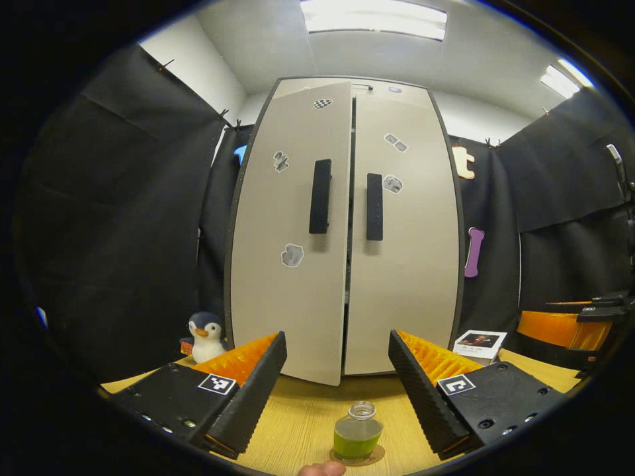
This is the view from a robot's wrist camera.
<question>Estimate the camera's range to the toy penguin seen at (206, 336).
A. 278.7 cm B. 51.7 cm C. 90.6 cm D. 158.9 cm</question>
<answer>B</answer>
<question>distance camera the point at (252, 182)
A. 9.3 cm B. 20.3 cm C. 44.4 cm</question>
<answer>C</answer>
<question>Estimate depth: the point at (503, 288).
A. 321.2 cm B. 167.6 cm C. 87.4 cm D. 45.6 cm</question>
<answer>C</answer>
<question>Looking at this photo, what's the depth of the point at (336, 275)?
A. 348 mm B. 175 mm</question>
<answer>A</answer>
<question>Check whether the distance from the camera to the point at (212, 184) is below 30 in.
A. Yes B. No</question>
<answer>B</answer>
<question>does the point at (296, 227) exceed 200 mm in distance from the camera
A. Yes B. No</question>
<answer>A</answer>
